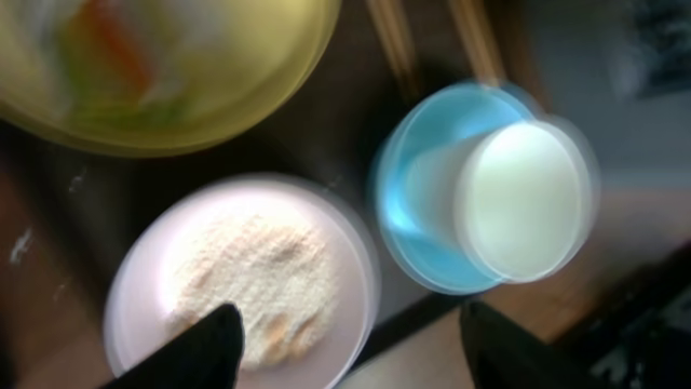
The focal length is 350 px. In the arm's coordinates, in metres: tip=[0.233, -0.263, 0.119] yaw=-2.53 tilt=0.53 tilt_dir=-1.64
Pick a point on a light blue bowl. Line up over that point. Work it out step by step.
Light blue bowl: at (471, 108)
Going straight down, the gripper lands at: (278, 245)
Gap right in the picture ≈ 0.108 m
Gap up in the picture ≈ 0.081 m
Picture right, in the arm's axes = (cos(yaw), sin(yaw)) = (cos(-2.53), sin(-2.53)) = (-0.819, -0.574)
Picture up, in the arm's axes = (-sin(yaw), cos(yaw)) = (0.574, -0.819)
Move = gap right · picture right + gap up · picture up = 0.108 · (-0.819, -0.574) + 0.081 · (0.574, -0.819) = (-0.042, -0.128) m
Target = tip + move = (0.233, -0.263) + (-0.042, -0.128) = (0.191, -0.391) m
Length of the move = √((-0.042)² + (-0.128)²) = 0.135 m
Lined up before the move (within 0.02 m)? 0.135 ≥ 0.02, so no
